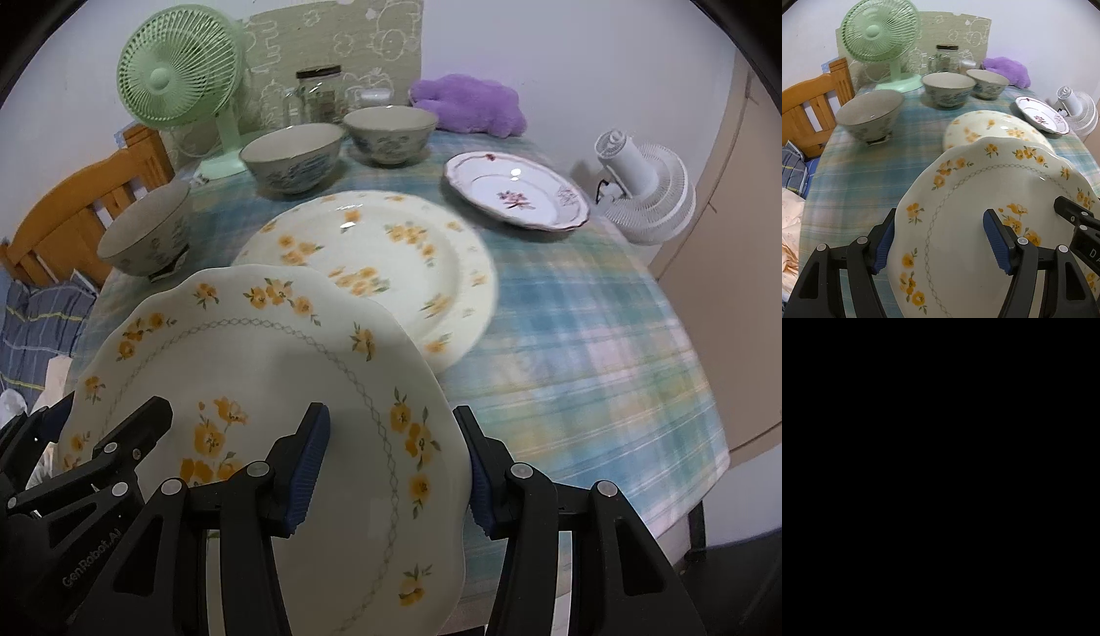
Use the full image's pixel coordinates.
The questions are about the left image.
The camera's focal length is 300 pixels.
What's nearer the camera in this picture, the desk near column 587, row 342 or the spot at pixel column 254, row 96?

The desk near column 587, row 342

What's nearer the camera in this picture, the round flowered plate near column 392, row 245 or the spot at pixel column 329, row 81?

The round flowered plate near column 392, row 245

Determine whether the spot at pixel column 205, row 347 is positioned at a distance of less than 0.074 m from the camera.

No

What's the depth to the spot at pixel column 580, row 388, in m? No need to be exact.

0.19 m

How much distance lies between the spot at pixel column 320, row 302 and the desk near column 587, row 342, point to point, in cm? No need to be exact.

21 cm

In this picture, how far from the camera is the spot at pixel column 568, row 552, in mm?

126 mm

